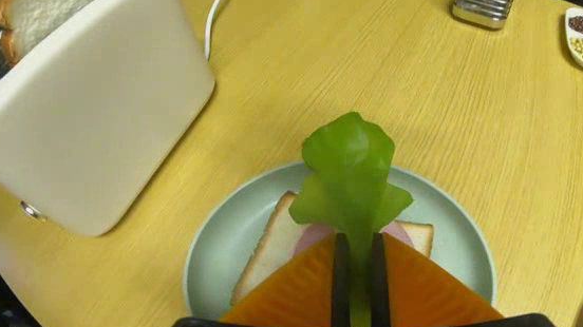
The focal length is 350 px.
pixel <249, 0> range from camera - 0.453 m
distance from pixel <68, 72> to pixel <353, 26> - 0.334 m
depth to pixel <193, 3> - 0.467 m
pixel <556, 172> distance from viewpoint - 0.241 m
